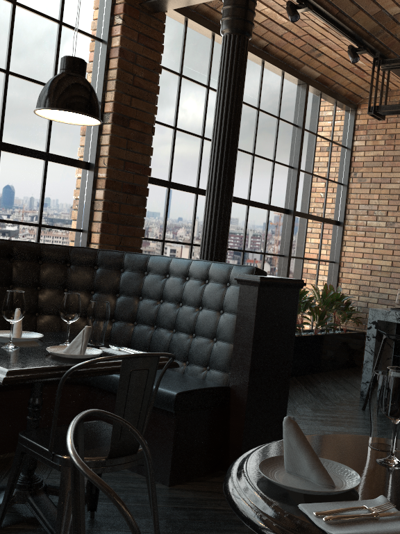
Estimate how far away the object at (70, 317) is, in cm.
283.1
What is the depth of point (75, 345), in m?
2.56
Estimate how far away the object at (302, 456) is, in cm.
139.1
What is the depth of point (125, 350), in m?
2.83
